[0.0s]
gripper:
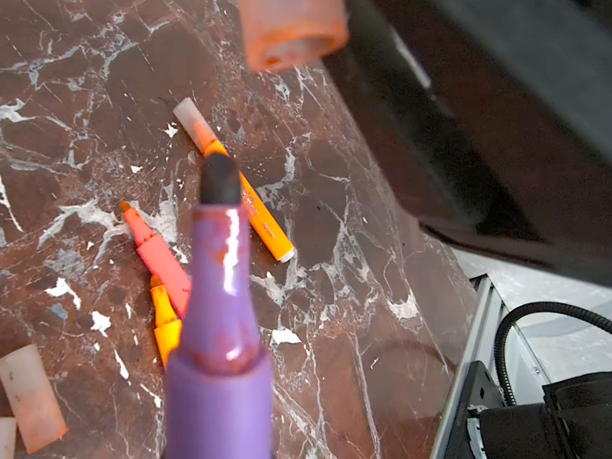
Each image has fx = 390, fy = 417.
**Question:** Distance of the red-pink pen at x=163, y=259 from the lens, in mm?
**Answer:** Maybe 202 mm.

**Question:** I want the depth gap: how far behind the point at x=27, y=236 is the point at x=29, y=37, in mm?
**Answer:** That's about 42 mm.

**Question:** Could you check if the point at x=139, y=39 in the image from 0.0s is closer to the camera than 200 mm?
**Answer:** no

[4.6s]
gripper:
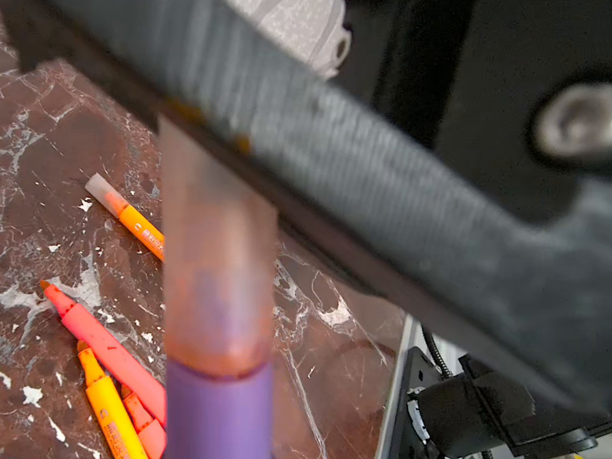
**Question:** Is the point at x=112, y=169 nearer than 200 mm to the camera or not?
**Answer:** no

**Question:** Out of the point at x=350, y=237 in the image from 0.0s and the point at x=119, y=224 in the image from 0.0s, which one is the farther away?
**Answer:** The point at x=350, y=237 in the image from 0.0s, by depth.

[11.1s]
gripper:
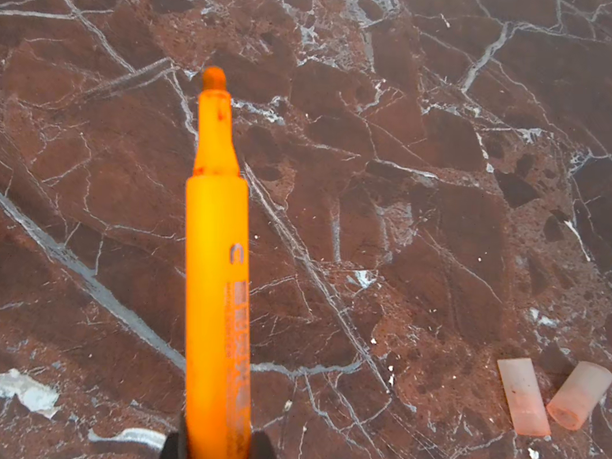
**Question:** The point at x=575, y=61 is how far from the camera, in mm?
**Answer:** Estimated at 353 mm.

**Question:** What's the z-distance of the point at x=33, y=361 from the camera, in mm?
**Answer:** Approximately 161 mm.

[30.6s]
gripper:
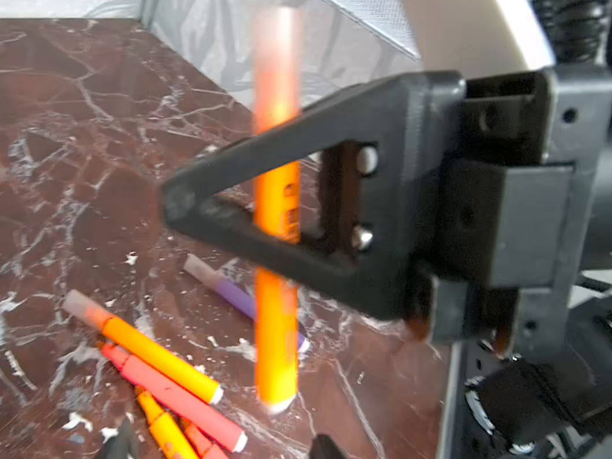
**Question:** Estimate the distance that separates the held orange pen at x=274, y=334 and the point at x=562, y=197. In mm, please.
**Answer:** Around 78 mm, point to point.

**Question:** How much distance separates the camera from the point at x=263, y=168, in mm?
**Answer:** It's about 101 mm away.

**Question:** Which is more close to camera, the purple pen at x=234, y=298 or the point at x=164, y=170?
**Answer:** Closer: the purple pen at x=234, y=298

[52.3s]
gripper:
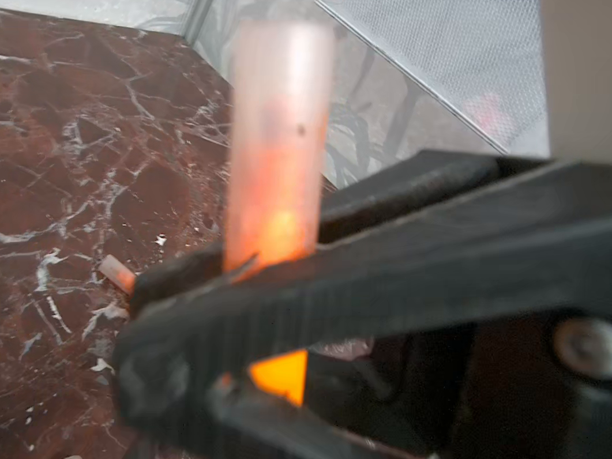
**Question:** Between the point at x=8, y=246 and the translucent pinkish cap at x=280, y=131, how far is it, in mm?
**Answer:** Somewhere around 298 mm.

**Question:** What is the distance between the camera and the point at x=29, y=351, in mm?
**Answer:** Roughly 222 mm from the viewpoint.

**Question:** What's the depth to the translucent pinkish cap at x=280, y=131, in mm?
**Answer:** Close to 59 mm.

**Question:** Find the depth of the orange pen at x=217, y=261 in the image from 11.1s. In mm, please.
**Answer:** Around 82 mm.

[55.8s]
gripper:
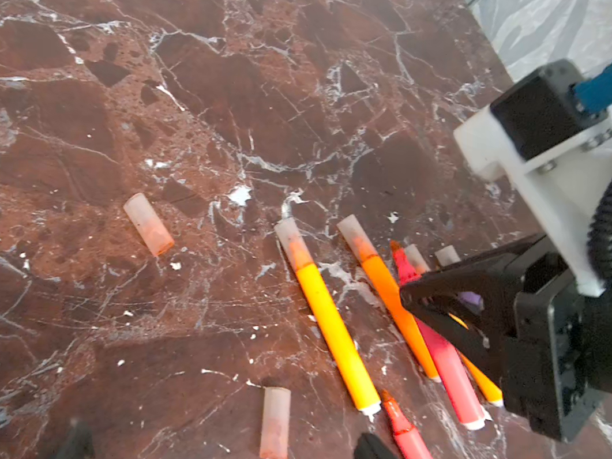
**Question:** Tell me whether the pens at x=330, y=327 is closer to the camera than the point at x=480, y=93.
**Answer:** yes

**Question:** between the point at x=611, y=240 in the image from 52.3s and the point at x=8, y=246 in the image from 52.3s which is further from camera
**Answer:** Looks like the point at x=8, y=246 in the image from 52.3s.

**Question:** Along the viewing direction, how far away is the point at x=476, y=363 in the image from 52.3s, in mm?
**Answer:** Approximately 71 mm.

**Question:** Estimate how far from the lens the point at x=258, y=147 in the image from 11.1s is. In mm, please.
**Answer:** The depth is 236 mm.

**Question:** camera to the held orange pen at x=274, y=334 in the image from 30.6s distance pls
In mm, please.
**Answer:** Its depth is about 122 mm.

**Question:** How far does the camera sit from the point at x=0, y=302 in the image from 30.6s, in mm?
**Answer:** About 235 mm from the camera.

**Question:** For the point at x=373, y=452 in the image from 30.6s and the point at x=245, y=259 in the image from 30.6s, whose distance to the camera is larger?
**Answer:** I'd go with the point at x=373, y=452 in the image from 30.6s.

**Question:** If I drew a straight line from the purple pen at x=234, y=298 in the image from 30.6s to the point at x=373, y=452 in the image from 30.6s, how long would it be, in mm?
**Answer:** Best guess: 165 mm.

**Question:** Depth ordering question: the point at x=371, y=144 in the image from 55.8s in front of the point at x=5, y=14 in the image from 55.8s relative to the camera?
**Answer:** no

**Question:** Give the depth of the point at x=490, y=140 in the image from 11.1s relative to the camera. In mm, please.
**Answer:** Depth: 300 mm.

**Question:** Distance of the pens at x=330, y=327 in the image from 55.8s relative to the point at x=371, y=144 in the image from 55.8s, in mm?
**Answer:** Approximately 205 mm.

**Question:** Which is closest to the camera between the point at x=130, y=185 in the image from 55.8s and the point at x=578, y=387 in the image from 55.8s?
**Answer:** The point at x=578, y=387 in the image from 55.8s is nearer.

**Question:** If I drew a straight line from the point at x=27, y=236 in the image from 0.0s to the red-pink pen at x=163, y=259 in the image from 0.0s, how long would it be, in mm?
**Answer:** My estimate is 68 mm.

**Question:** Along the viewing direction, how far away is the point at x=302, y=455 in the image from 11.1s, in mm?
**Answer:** Looks like 195 mm.

